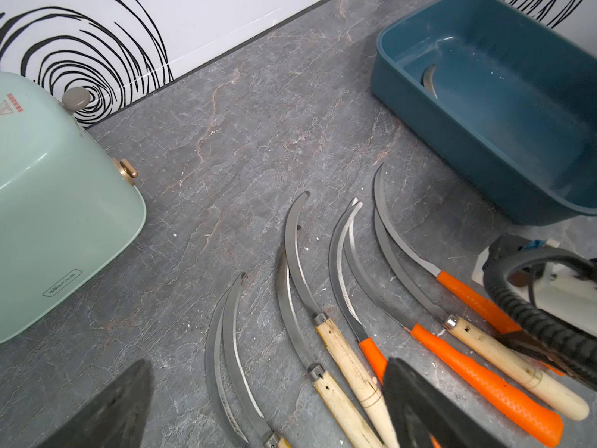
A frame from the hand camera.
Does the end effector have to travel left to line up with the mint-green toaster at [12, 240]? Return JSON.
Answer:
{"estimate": true}
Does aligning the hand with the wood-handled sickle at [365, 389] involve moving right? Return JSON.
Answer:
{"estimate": true}
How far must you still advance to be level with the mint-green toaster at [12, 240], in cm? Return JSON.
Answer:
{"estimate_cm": 11.5}
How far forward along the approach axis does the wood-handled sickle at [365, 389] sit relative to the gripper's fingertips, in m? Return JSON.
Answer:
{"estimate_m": 0.093}
